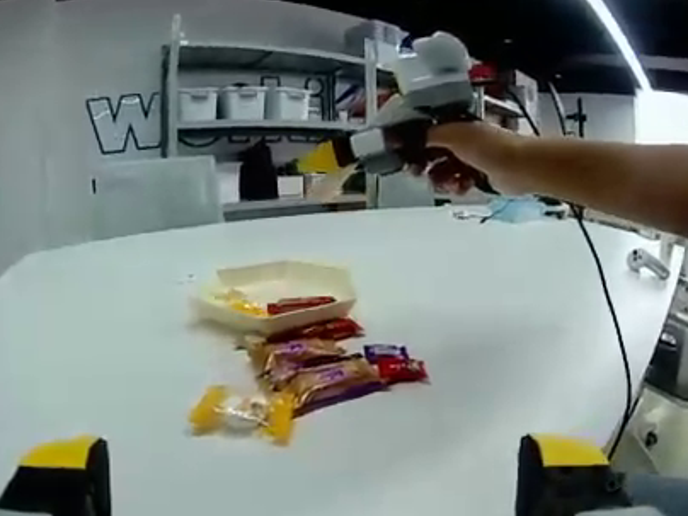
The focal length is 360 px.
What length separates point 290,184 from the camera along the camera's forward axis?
2.736m

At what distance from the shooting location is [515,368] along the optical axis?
317 millimetres

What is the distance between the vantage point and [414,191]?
108.19 inches

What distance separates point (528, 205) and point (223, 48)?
2043mm

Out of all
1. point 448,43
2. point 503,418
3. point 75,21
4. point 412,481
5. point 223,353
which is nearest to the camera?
point 412,481

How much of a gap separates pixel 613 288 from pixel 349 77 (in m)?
3.034

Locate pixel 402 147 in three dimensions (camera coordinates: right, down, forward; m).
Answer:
(0.054, -0.099, 0.309)

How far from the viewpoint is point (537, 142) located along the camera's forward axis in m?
0.273

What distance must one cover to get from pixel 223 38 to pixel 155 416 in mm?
3028

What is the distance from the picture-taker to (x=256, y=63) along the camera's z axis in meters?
2.458

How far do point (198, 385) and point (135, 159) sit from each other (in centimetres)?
258.9

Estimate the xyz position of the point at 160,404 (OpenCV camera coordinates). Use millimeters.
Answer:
(-149, 120, 250)

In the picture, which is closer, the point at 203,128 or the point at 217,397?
the point at 217,397

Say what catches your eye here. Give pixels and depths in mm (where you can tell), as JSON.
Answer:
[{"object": "shallow cream-coloured paper tray", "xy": [275, 295]}, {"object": "large white rounded table", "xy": [82, 368], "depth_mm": 282}]

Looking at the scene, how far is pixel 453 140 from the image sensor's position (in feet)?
0.967

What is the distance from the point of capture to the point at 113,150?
2.165 meters

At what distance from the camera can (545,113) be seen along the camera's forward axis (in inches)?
177.15

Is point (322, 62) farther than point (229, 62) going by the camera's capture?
Yes
